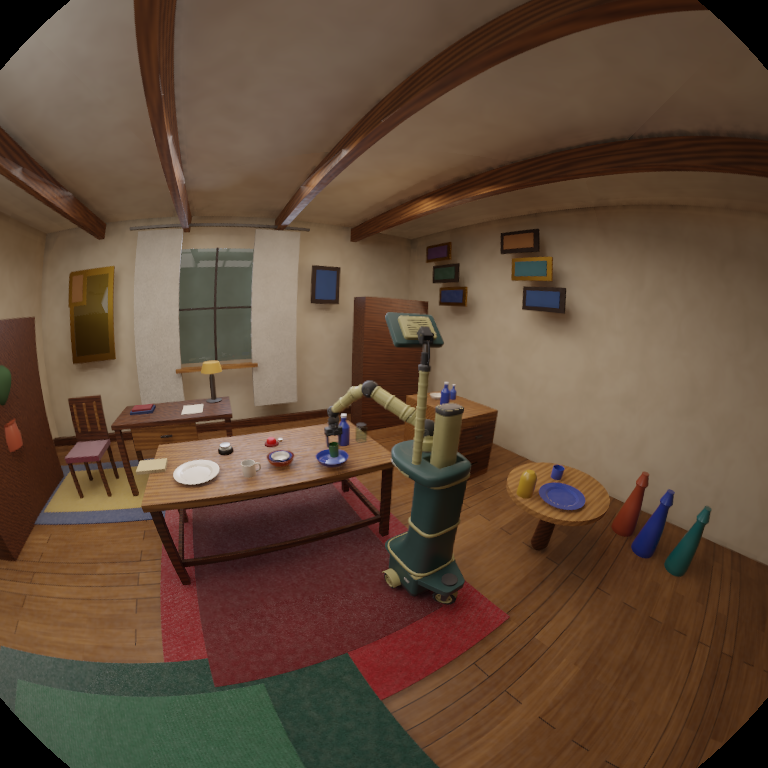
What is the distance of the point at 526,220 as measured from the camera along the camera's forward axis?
10.444 ft

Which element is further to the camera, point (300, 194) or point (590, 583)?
point (300, 194)

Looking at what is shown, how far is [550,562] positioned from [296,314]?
4274 mm

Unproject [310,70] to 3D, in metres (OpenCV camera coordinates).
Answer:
(-0.422, -1.801, 0.994)

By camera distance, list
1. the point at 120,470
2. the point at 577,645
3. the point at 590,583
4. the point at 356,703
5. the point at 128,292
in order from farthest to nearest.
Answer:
the point at 128,292, the point at 120,470, the point at 590,583, the point at 577,645, the point at 356,703

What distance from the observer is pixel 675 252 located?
1.704 metres

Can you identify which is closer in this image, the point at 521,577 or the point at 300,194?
the point at 521,577

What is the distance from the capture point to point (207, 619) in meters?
1.175

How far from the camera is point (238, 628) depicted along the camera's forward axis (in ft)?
3.874

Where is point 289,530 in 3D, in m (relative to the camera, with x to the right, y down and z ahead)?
(-0.771, 1.196, 2.156)

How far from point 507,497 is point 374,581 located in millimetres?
1702

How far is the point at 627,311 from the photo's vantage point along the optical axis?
2.311m

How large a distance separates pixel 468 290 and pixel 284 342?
2853mm

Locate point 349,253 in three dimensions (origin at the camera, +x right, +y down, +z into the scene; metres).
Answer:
(-0.585, -2.213, 4.719)

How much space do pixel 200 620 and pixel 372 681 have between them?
3.494 ft

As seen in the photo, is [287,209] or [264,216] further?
[264,216]

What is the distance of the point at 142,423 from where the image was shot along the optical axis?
2.073 meters

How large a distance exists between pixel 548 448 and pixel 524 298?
1868mm

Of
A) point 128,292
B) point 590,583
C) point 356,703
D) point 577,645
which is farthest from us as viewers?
point 128,292

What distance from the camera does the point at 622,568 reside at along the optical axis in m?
1.535

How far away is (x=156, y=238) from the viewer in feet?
9.286

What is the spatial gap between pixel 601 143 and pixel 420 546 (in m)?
3.035

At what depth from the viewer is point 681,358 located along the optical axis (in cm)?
184.4
